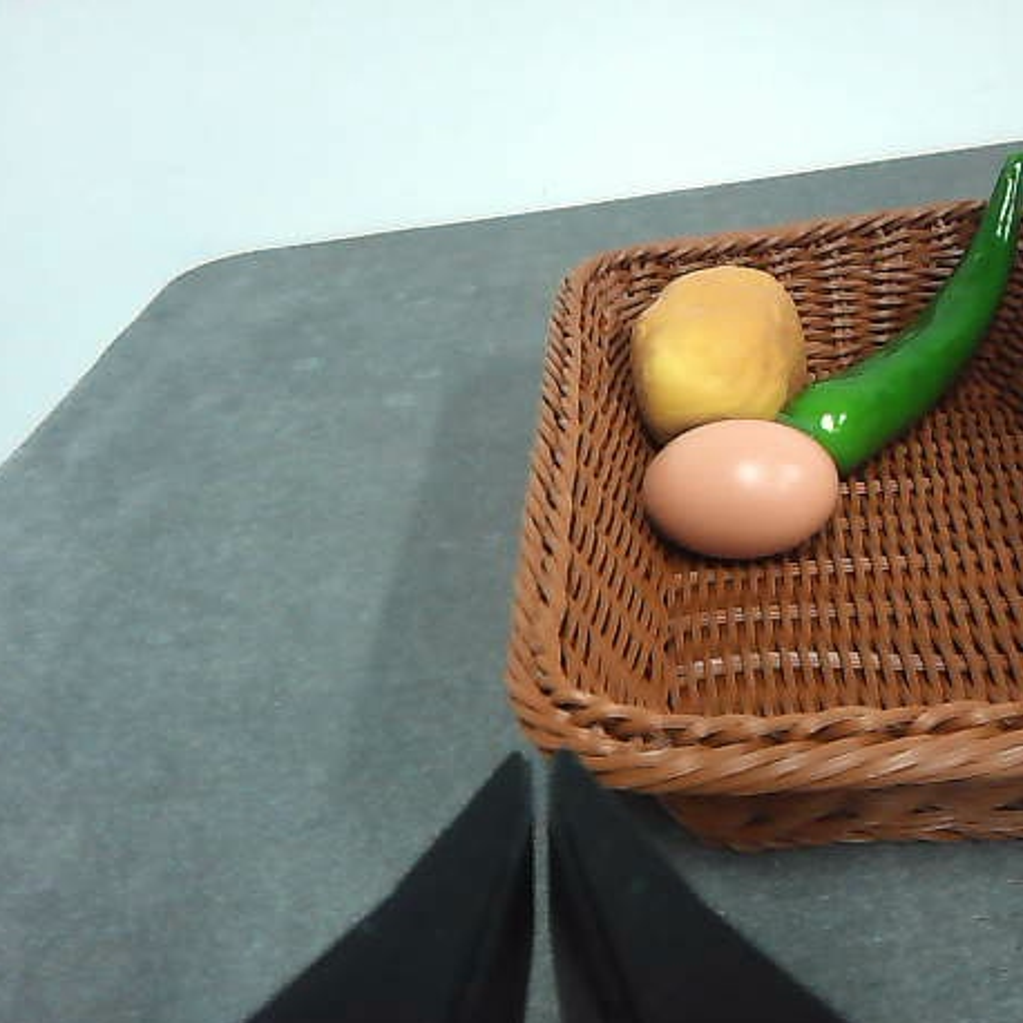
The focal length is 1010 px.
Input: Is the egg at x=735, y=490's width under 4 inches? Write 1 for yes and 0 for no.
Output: 1
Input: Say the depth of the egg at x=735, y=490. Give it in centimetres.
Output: 30.3
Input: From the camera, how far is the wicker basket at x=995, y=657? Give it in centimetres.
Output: 27.7
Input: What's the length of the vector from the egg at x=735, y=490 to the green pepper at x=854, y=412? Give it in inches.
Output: 2.6
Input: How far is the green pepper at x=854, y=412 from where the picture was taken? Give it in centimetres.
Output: 34.1
